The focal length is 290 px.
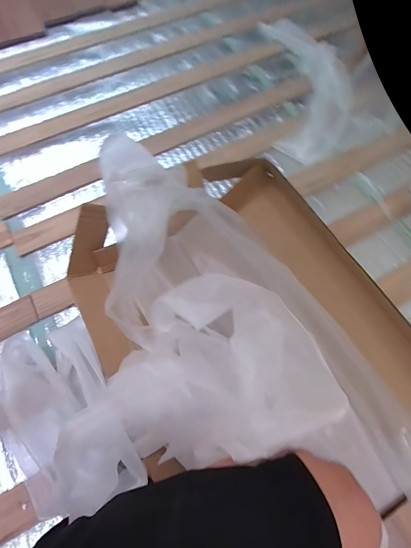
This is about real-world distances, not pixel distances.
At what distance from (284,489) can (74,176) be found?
0.868 metres

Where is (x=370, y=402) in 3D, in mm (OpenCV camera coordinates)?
(393, 306, 684)

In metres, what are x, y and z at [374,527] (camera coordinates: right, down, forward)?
(0.216, 0.324, 0.367)

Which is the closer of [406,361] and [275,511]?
[275,511]

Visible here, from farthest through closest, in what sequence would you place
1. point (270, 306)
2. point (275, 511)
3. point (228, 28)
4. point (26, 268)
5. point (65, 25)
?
1. point (228, 28)
2. point (65, 25)
3. point (26, 268)
4. point (270, 306)
5. point (275, 511)

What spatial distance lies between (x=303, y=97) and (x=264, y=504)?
1.063 m

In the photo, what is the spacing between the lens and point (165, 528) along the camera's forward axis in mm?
365

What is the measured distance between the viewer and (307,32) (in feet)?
3.651

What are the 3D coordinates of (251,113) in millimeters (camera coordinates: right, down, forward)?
(157, -542, 973)

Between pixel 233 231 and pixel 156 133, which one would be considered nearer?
pixel 233 231

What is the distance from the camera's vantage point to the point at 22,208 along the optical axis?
806 mm

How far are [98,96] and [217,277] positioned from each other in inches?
31.39

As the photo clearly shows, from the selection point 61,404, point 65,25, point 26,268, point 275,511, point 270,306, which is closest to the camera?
point 275,511

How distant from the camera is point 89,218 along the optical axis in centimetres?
63.0

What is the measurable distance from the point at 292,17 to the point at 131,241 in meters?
1.103

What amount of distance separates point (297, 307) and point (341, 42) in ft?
2.883

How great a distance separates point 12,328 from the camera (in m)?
0.701

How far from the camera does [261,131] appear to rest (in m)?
0.904

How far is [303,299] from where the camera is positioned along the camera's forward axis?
74.6cm

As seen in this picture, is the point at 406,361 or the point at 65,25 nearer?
the point at 406,361

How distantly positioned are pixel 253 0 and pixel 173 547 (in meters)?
1.416

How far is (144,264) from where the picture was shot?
22.72 inches

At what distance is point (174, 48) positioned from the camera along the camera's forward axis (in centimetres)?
98.0
